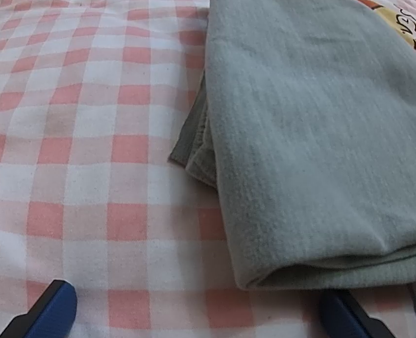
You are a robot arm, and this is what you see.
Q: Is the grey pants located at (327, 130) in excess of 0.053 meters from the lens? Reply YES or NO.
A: YES
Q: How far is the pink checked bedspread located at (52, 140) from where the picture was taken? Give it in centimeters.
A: 13.0 centimeters from the camera.
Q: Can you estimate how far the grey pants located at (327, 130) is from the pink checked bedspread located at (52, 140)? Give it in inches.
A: It's about 4.8 inches.
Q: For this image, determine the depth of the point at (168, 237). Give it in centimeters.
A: About 11.1 centimeters from the camera.
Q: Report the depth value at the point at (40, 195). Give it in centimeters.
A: Looks like 11.4 centimeters.
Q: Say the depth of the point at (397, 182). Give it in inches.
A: Its depth is about 4.2 inches.
